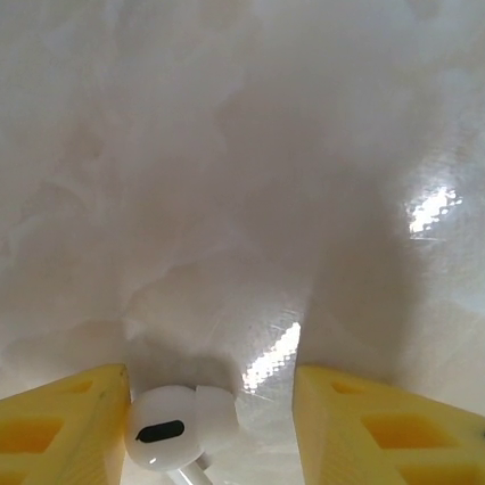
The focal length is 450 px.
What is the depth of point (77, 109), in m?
0.07
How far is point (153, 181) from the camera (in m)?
0.08
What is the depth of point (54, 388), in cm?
7.8
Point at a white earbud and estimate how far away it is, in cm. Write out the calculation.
Position in the image: (178, 422)
Endpoints: (132, 405), (220, 445)
Size in pixels = sqrt((220 - 132)**2 + (445 - 405)**2) = 97 px
Actual size ~ 1.9 cm
Distance from the camera = focal length * actual size / size in pixels = 450 * 1.9 / 97 = 8.8 cm
